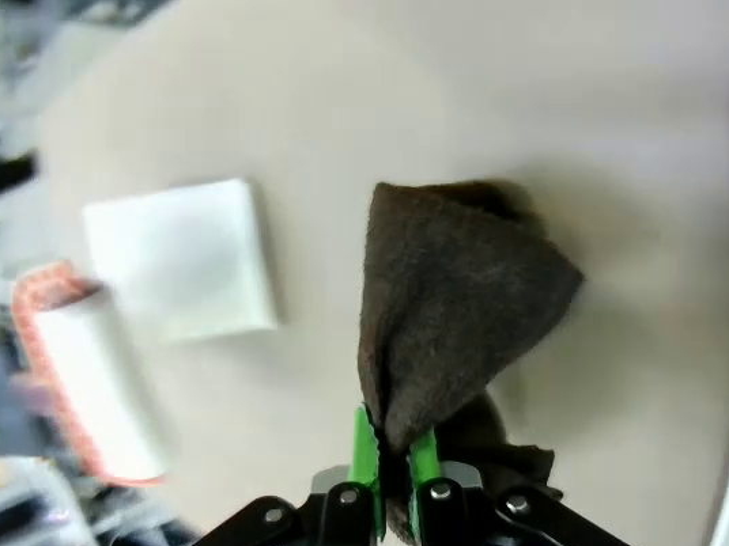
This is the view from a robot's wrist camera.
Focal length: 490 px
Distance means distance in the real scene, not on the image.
[INFO] distance between pixel 135,310 and pixel 438,122: 25.7 centimeters
[INFO] far object pixel 178,455 vs pixel 607,393: Pixel 178,455
[INFO] sensor-to-pixel 438,122 distance: 24.8 centimeters
[INFO] camera-to-pixel 299,417 distance: 38.0 centimeters
